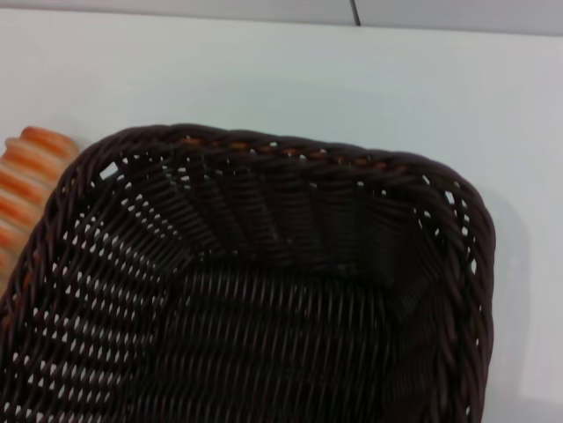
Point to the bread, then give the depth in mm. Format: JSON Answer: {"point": [26, 185], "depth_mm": 354}
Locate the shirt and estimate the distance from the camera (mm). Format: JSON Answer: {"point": null, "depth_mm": null}
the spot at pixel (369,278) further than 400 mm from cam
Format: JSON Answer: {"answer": false}
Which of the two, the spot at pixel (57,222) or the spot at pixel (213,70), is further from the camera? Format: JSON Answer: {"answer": "spot at pixel (213,70)"}
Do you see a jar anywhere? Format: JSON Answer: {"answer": false}
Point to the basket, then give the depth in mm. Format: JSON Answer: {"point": [265, 308], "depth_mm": 300}
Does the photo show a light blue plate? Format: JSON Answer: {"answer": false}
